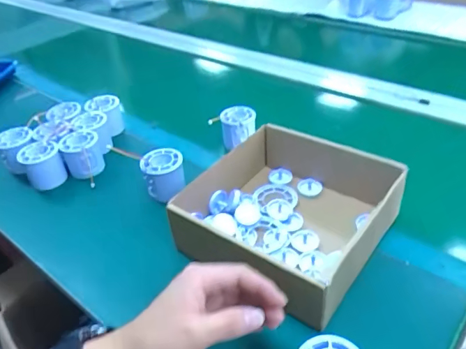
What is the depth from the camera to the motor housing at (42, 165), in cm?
61.3
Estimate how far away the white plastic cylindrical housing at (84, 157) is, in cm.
62.7
